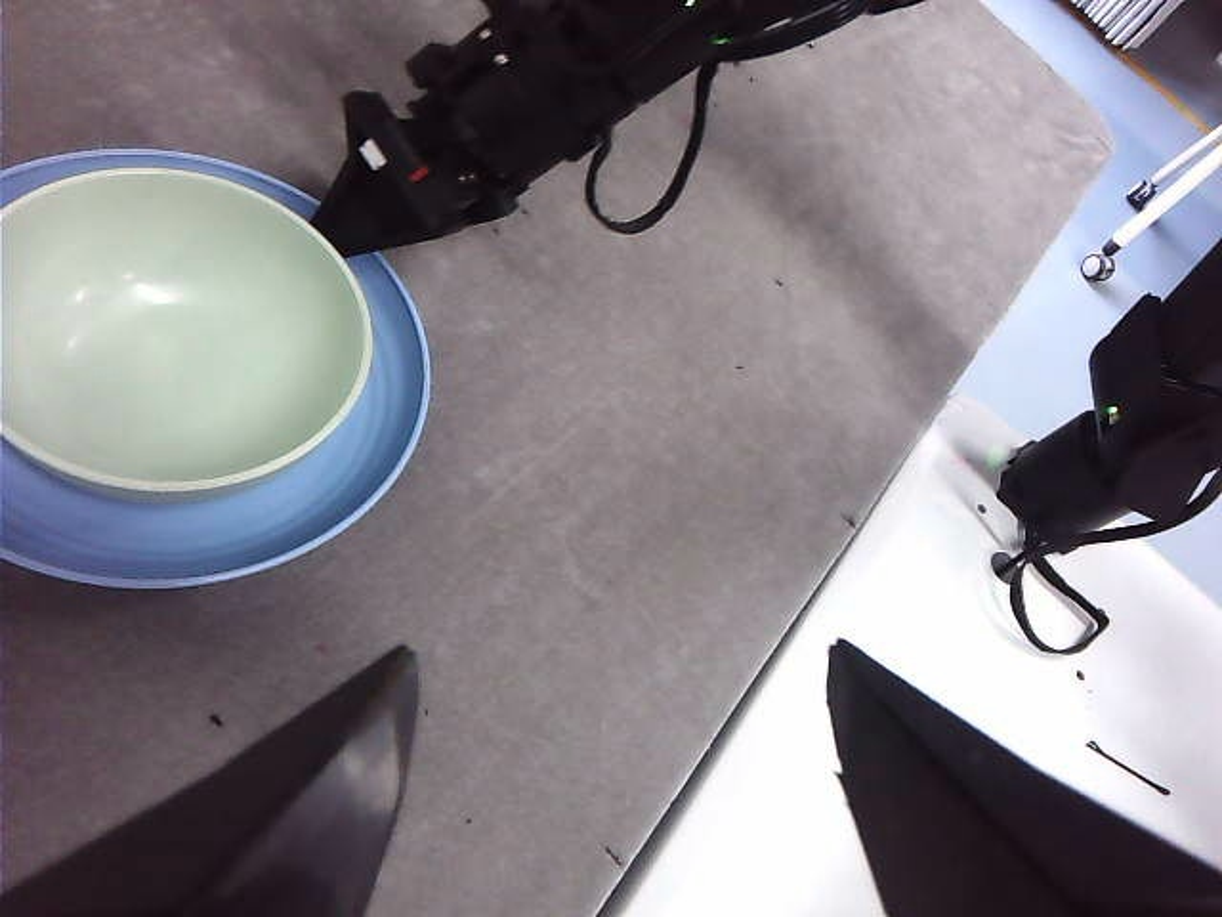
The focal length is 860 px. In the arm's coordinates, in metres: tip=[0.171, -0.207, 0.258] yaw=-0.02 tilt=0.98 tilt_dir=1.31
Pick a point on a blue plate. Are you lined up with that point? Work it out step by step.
Blue plate: at (65, 530)
Going straight down, the gripper lands at: (403, 890)
Error right in the picture ≈ -0.132 m
Error up in the picture ≈ 0.098 m
Picture right, in the arm's axes = (cos(yaw), sin(yaw)) = (cos(-0.02), sin(-0.02)) = (1.000, -0.020)
Picture up, in the arm's axes = (-sin(yaw), cos(yaw)) = (0.020, 1.000)
Move = error right × picture right + error up × picture up = -0.132 × (1.000, -0.020) + 0.098 × (0.020, 1.000) = (-0.130, 0.101) m
New position = tip + move = (0.171, -0.207) + (-0.130, 0.101) = (0.041, -0.106) m
Distance to move = √((-0.130)² + 0.101²) = 0.165 m
Lined up (within 0.02 m)? 0.165 ≥ 0.02, so no
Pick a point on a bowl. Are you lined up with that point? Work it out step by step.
Bowl: at (188, 335)
Going straight down, the gripper lands at: (403, 890)
Error right in the picture ≈ -0.117 m
Error up in the picture ≈ 0.190 m
Picture right, in the arm's axes = (cos(yaw), sin(yaw)) = (cos(-0.02), sin(-0.02)) = (1.000, -0.020)
Picture up, in the arm's axes = (-sin(yaw), cos(yaw)) = (0.020, 1.000)
Move = error right × picture right + error up × picture up = -0.117 × (1.000, -0.020) + 0.190 × (0.020, 1.000) = (-0.113, 0.192) m
New position = tip + move = (0.171, -0.207) + (-0.113, 0.192) = (0.058, -0.015) m
Distance to move = √((-0.113)² + 0.192²) = 0.223 m
Lined up (within 0.02 m)? 0.223 ≥ 0.02, so no
